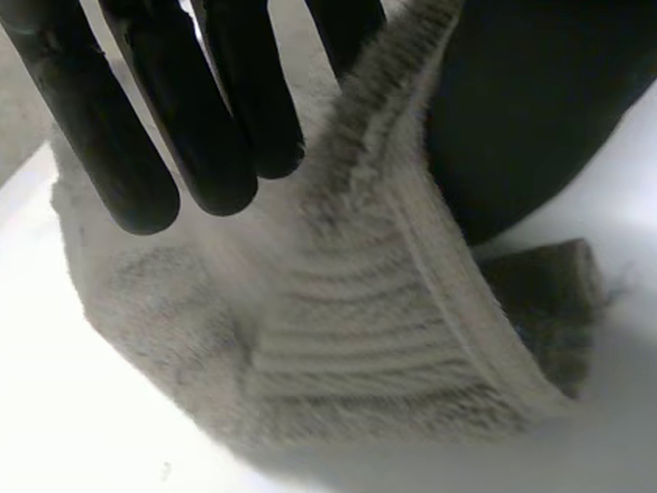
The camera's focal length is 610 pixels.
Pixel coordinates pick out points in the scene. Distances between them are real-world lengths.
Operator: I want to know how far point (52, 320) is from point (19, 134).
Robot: about 41.0cm
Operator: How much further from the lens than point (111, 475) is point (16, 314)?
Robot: about 16.1cm
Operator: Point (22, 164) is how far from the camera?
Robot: about 65.6cm
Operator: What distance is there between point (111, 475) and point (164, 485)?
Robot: about 3.0cm
